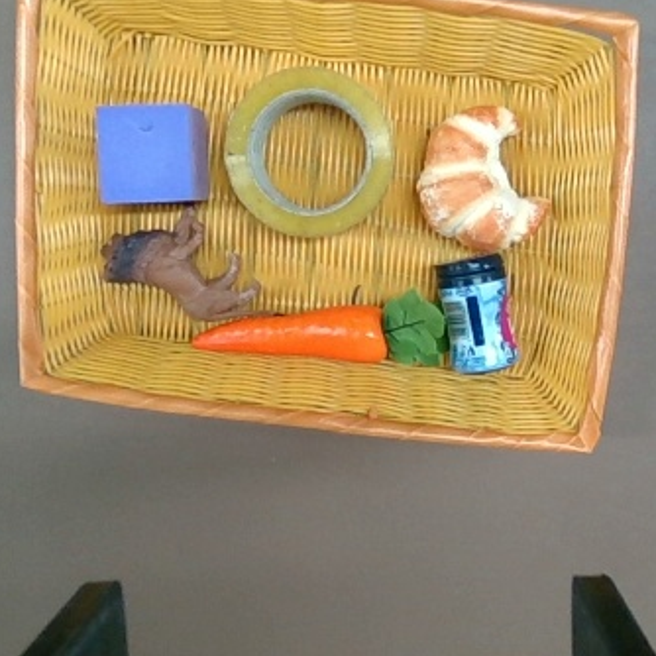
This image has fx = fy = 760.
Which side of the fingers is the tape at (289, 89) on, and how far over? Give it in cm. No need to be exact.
6 centimetres to the left.
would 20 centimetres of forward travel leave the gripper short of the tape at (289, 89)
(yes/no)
Yes.
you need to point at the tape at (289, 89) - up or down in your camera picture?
Up.
